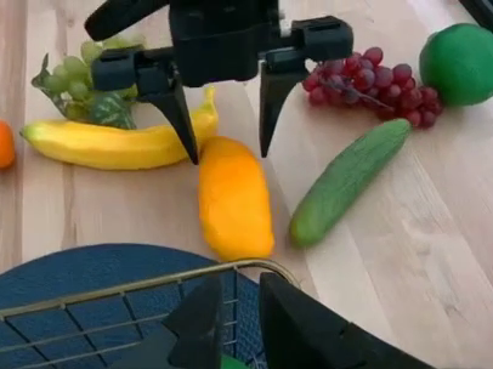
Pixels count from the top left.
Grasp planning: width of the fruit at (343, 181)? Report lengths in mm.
Around 35 mm.
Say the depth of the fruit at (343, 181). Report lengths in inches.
Around 12.7 in.
